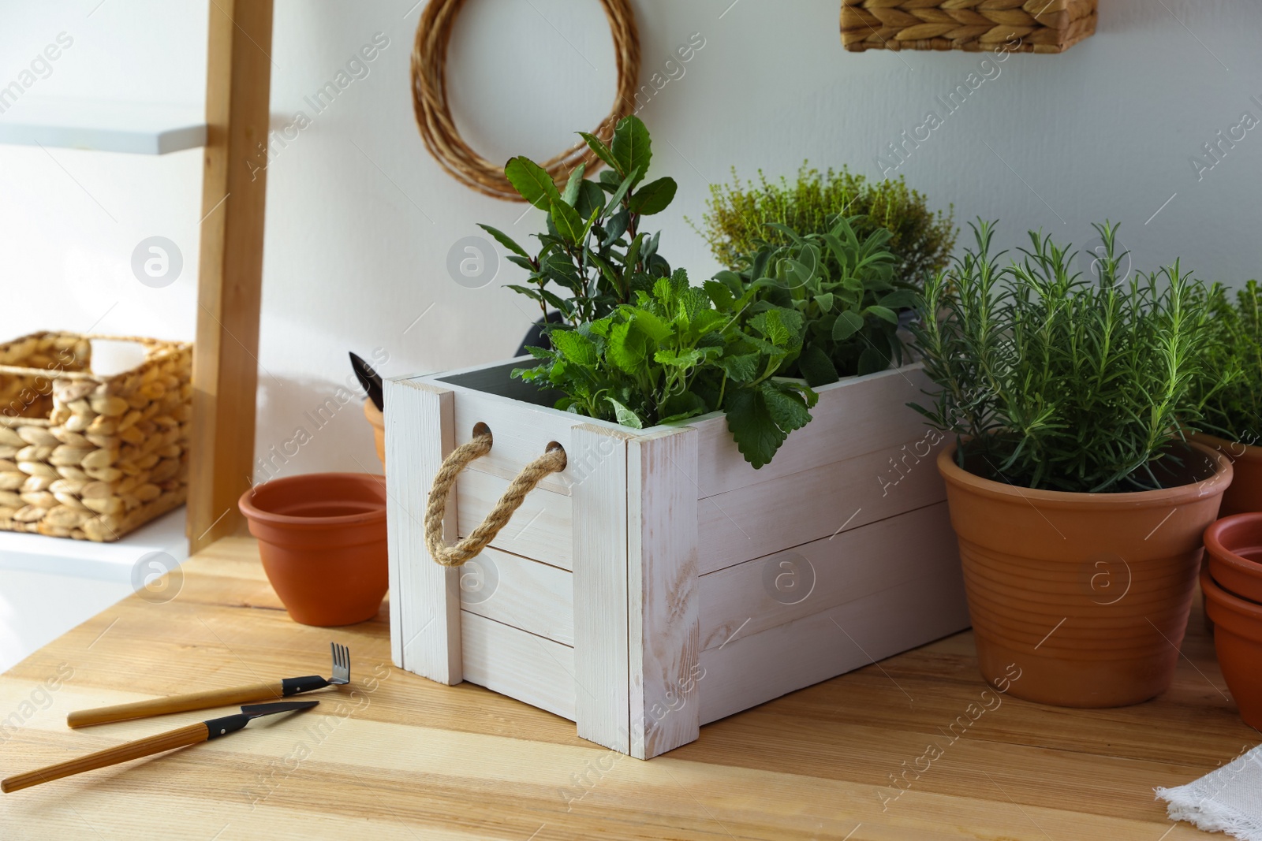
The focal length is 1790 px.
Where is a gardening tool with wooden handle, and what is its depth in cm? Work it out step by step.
Position in the image: (218, 696)
Edge pixels: (66, 721), (349, 671)
Size in the image = sqrt((349 - 66)^2 + (721 - 671)^2) = 287 px
True size: about 17.7 cm
Depth = focal length * true size / size in the image = 1790 * 17.7 / 287 = 110.4 cm
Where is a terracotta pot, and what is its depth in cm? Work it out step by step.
Position in the image: (1082, 582)
Edge pixels: (965, 589), (1196, 574)
Size in the image = sqrt((1196 - 965)^2 + (589 - 574)^2) = 231 px
True size: about 14.0 cm
Depth = focal length * true size / size in the image = 1790 * 14.0 / 231 = 108.5 cm
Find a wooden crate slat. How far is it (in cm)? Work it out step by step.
Position in the image: (664, 590)
Edge pixels: (662, 752), (666, 429)
Size in the image = sqrt((666 - 662)^2 + (752 - 429)^2) = 323 px
True size: about 18.7 cm
Depth = focal length * true size / size in the image = 1790 * 18.7 / 323 = 103.6 cm
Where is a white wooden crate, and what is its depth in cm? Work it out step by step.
Position in the image: (668, 555)
Edge pixels: (390, 555), (956, 550)
Size in the image = sqrt((956 - 390)^2 + (555 - 550)^2) = 566 px
True size: about 34.9 cm
Depth = focal length * true size / size in the image = 1790 * 34.9 / 566 = 110.4 cm
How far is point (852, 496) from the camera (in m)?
1.138
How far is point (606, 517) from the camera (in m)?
1.029
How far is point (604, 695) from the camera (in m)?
1.059
